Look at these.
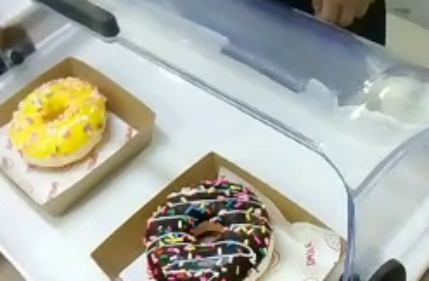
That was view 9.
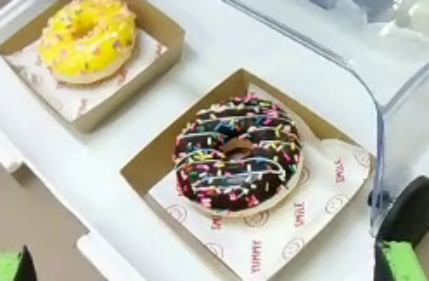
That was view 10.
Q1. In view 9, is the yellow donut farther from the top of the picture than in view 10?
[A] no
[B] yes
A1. [B] yes

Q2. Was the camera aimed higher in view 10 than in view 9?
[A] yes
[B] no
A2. [B] no

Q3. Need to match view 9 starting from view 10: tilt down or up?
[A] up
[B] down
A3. [A] up

